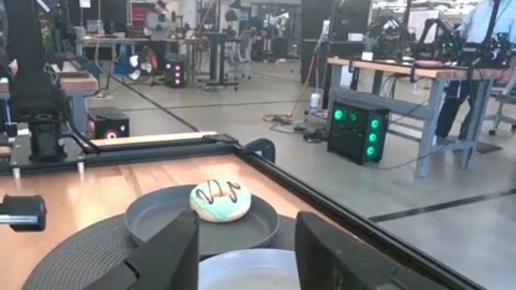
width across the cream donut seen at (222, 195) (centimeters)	8
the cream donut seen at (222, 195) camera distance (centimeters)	54
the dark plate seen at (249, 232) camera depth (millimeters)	502
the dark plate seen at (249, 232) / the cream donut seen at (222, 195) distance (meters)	0.06
